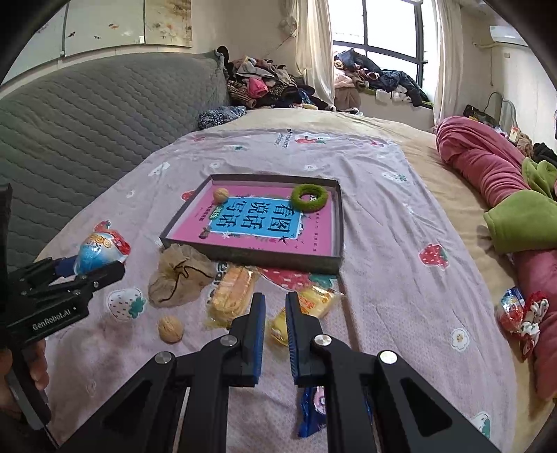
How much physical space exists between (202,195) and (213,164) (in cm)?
16.7

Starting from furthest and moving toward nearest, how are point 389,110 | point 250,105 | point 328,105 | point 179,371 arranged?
1. point 389,110
2. point 328,105
3. point 250,105
4. point 179,371

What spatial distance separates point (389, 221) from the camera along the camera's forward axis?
1.233ft

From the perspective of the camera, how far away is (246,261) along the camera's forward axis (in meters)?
0.32

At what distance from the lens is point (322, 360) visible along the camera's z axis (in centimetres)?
6.8

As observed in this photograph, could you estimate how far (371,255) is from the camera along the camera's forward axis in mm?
316

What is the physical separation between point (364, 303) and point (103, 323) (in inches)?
14.88

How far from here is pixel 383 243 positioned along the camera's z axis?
334 millimetres

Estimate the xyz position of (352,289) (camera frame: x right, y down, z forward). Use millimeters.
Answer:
(102, 62, 271)

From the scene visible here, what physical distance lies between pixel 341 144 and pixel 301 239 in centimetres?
52.7

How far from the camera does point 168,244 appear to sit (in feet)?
1.10

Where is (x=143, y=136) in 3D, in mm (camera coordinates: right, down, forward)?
(-604, -488, 745)

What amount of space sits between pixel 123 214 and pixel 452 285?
2.307 ft

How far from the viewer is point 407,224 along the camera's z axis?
36.3cm

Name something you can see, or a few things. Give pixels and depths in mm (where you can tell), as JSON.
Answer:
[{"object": "yellow snack pack", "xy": [313, 303], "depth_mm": 231}, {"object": "tan drawstring pouch", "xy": [181, 275], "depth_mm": 262}, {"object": "wrapped egg toy", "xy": [515, 314]}]

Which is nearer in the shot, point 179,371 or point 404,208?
point 179,371

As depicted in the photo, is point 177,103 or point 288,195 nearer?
point 288,195

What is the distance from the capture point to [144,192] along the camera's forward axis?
508mm
